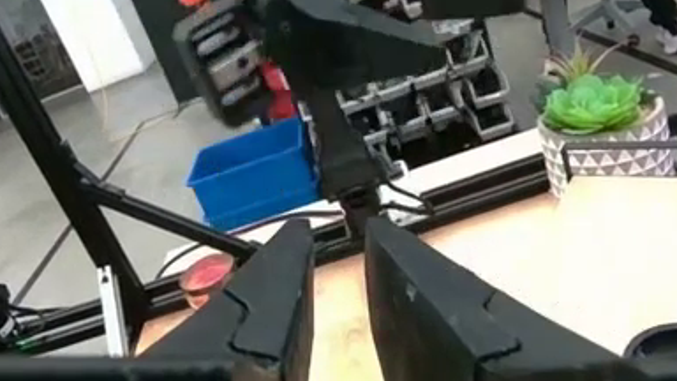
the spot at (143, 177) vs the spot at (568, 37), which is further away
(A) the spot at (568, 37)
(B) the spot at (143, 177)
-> (B)
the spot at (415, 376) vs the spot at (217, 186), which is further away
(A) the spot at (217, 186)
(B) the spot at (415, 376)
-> (A)
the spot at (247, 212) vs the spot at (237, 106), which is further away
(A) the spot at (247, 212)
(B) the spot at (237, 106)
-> (A)
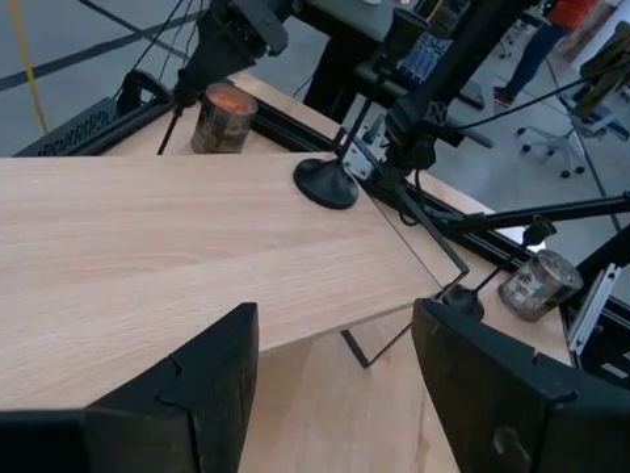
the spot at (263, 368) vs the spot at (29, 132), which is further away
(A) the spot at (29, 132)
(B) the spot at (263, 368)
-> (A)
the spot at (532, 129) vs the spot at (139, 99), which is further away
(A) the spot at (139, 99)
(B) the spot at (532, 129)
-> (B)
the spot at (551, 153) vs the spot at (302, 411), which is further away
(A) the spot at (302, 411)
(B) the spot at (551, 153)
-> (B)
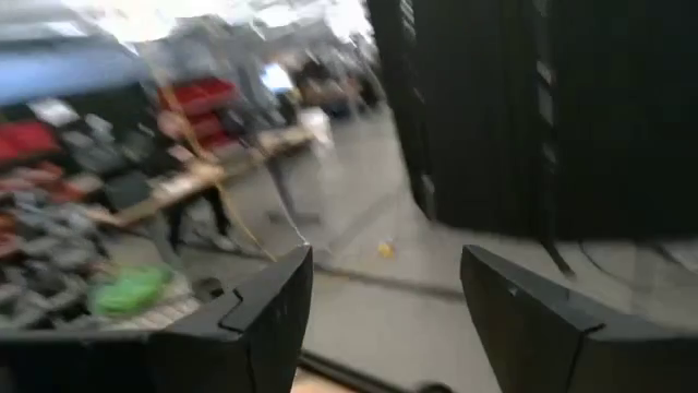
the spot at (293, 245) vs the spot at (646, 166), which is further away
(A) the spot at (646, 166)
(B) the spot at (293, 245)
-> (B)
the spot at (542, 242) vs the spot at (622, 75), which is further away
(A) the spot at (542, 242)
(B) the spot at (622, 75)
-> (A)
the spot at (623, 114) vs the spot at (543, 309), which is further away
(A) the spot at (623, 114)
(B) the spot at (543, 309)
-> (A)
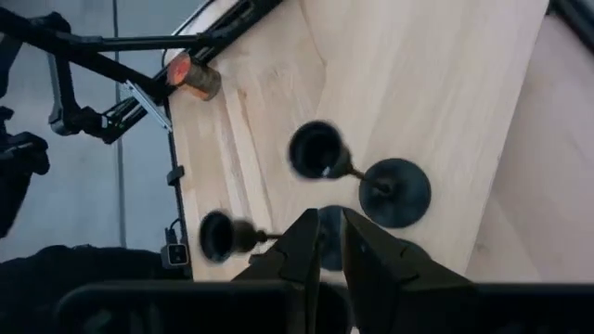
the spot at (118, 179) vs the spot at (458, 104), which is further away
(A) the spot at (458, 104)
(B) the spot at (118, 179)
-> (B)
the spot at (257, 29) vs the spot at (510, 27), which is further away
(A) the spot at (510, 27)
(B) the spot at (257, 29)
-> (B)
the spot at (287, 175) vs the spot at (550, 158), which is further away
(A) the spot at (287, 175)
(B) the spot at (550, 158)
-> (A)
